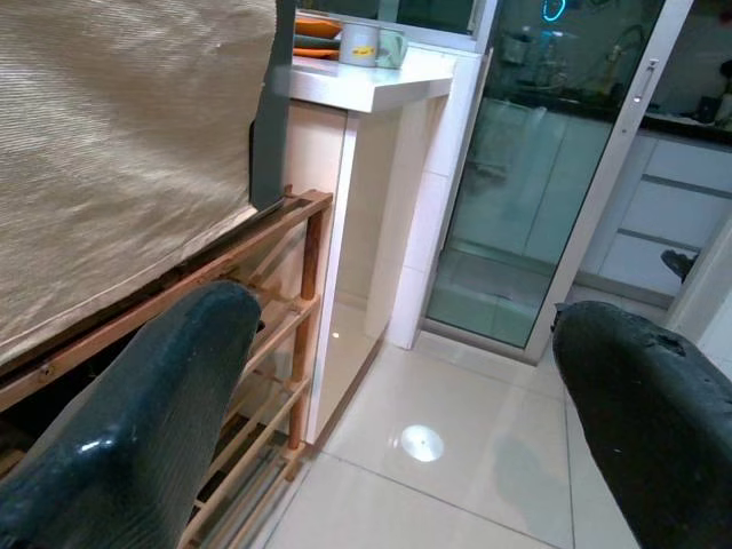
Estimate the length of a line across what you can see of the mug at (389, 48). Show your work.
True size ≈ 6.0 cm
Opposite edges: (379, 47), (406, 51)
Size in pixels = √((406 − 379)² + (51 − 47)²) = 27 px
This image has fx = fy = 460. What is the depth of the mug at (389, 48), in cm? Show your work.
Distance = focal length × true size / size in pixels = 460 × 6.0 / 27 = 102.2 cm
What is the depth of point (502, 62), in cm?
108.4
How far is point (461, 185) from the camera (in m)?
1.236
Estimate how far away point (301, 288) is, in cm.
76.0
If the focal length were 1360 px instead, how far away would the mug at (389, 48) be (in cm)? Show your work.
Distance = focal length × true size / size in pixels = 1360 × 6.0 / 27 = 302.2 cm
